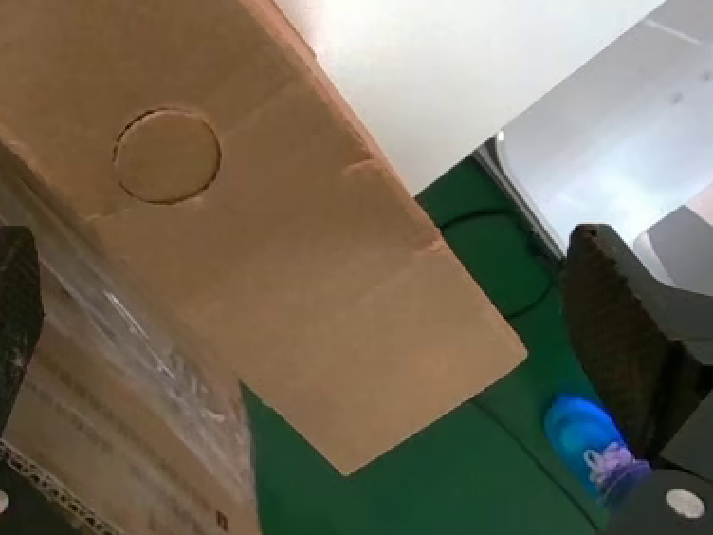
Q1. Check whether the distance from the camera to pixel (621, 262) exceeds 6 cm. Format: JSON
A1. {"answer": true}

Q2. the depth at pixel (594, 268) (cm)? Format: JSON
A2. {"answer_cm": 15.6}

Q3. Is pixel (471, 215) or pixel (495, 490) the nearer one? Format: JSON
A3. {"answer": "pixel (471, 215)"}

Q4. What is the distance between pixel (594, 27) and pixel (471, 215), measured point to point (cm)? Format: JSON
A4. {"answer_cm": 65.6}

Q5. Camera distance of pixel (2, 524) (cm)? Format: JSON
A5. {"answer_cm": 8.1}

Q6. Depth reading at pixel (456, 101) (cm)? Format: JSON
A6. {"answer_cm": 42.5}

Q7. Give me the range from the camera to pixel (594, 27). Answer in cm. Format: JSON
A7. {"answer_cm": 42.3}

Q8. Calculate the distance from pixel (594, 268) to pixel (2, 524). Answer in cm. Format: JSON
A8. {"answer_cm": 11.1}

